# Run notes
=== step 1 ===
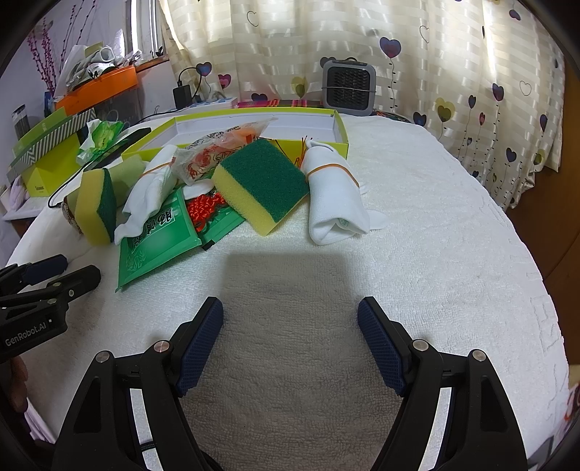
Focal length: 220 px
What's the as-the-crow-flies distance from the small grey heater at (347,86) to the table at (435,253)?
0.421m
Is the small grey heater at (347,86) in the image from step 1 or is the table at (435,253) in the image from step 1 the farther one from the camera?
the small grey heater
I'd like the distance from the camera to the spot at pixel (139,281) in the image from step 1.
0.128m
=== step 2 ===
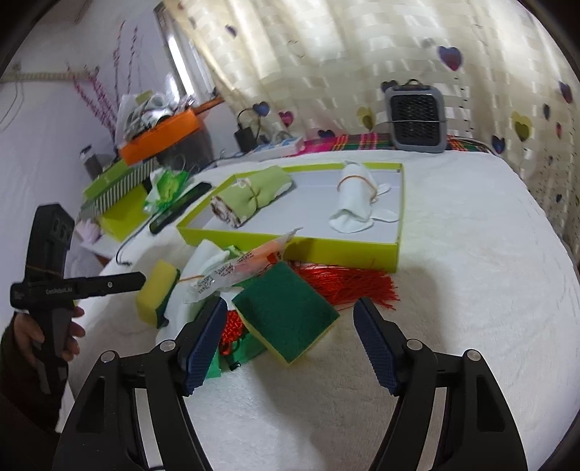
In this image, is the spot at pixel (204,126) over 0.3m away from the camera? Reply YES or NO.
YES
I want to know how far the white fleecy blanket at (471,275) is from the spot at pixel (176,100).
0.846m
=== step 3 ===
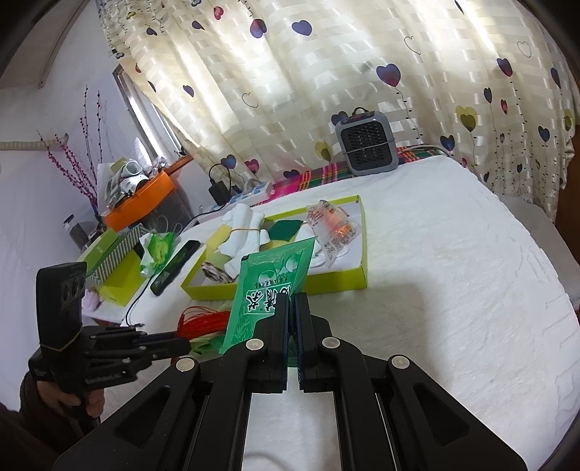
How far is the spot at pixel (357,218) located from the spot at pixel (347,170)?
0.259m
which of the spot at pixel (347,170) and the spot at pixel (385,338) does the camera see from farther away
the spot at pixel (347,170)
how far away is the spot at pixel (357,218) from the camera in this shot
0.322m
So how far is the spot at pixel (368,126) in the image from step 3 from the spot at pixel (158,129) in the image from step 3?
0.801m
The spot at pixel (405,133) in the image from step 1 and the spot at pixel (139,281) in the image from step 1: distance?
0.443m
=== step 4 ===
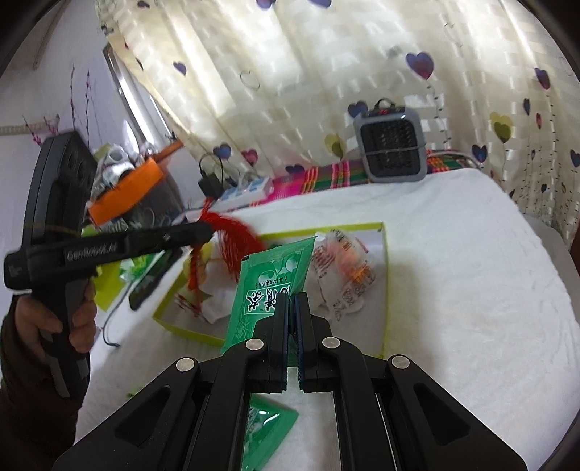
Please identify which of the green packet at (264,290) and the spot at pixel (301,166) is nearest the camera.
the green packet at (264,290)
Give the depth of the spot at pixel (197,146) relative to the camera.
0.525m
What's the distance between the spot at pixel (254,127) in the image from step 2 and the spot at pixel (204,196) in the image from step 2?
0.284m
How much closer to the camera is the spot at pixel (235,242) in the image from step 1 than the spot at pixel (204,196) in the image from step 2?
0.269m
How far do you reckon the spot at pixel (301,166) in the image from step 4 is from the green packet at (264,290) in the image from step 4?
0.457m
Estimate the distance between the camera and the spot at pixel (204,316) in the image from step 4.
0.231m
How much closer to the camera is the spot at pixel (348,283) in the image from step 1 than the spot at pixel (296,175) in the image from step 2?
0.193m
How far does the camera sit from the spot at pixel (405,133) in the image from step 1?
0.334m
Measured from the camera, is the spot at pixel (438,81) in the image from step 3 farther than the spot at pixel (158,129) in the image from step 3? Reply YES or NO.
NO
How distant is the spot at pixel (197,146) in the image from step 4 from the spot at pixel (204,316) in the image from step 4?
0.477m
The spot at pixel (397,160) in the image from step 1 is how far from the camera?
0.254m
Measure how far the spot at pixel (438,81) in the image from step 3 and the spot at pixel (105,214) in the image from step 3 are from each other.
1.081m
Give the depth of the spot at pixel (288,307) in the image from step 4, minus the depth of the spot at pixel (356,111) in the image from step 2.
-0.365m
